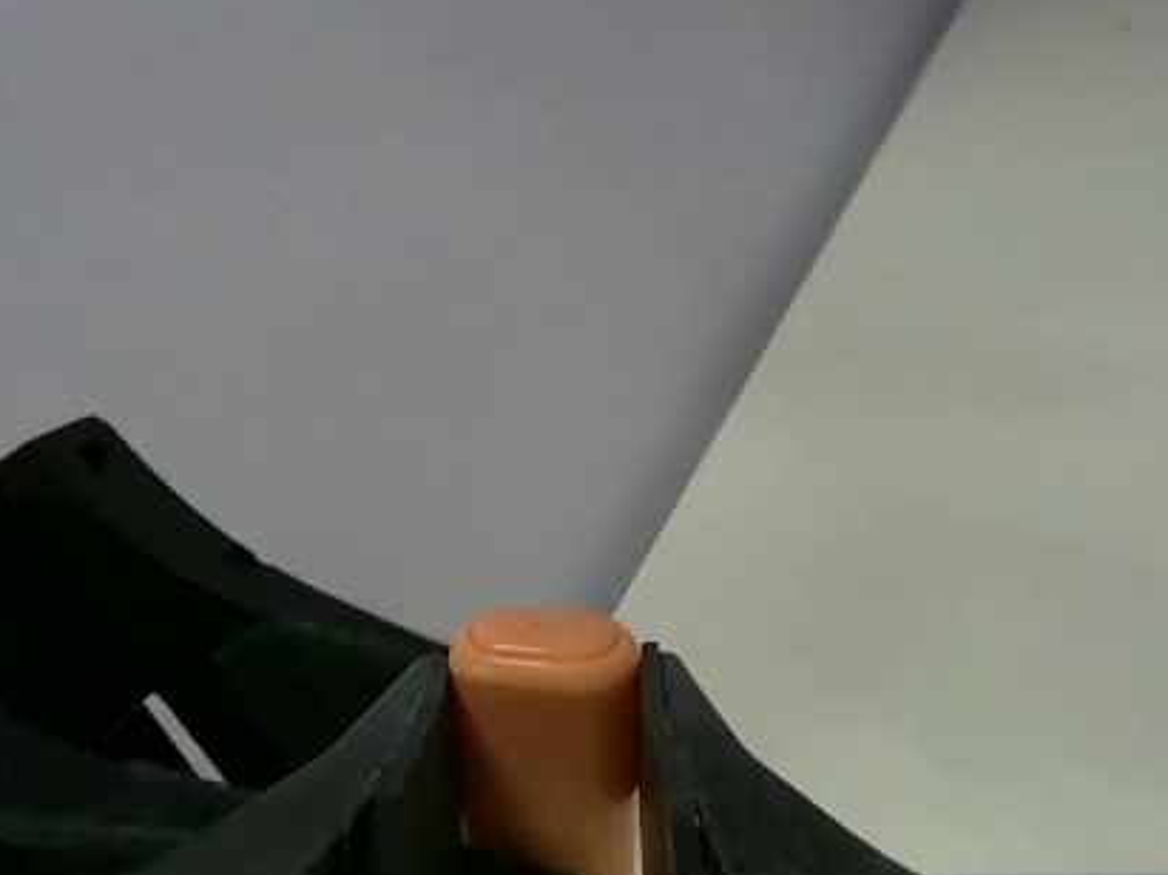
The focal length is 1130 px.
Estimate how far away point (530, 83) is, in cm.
54.7
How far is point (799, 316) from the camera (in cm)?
59.1
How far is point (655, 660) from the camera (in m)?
0.141
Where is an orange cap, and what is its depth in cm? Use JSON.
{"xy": [544, 680], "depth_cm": 13.0}
